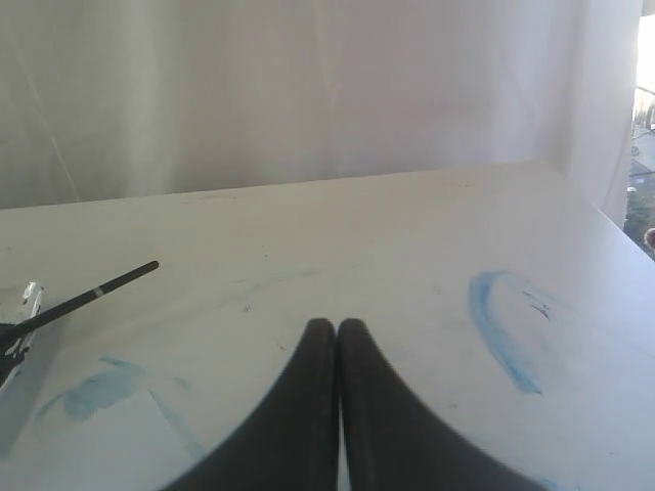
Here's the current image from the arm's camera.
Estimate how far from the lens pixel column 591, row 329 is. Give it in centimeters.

41.1 cm

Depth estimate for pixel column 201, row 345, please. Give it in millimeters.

440 mm

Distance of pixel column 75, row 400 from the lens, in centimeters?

39.4 cm

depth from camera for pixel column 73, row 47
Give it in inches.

30.4 in

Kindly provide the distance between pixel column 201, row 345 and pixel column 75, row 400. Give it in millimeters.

102 mm

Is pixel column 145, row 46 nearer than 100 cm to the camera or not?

Yes

